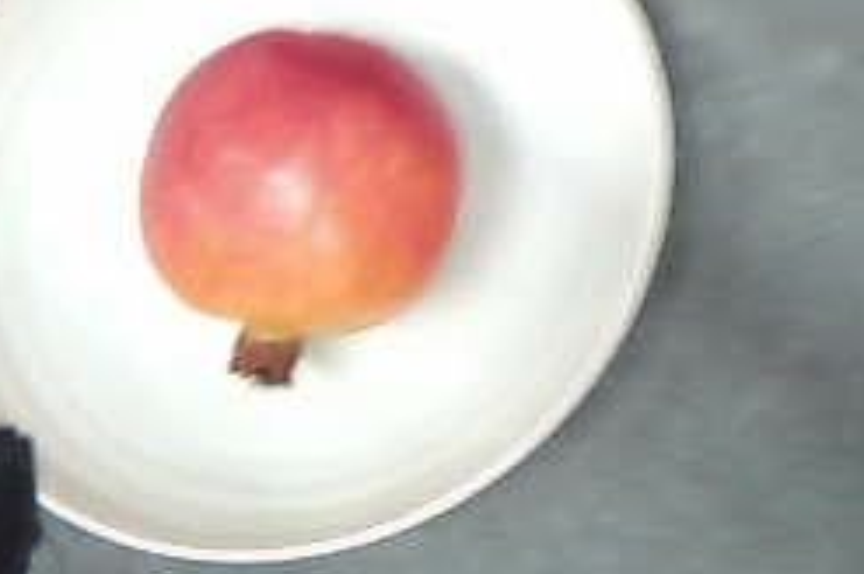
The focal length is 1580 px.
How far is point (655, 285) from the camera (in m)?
0.424
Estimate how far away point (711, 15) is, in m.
0.453
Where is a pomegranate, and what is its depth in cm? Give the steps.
Pixel: (299, 180)
Edge pixels: (165, 275), (435, 95)
Apparent size = sqrt((435 - 165)**2 + (275 - 95)**2) = 324 px
Actual size ~ 7.7 cm
Depth = focal length * actual size / apparent size = 1580 * 7.7 / 324 = 37.5 cm
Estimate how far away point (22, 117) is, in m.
0.437
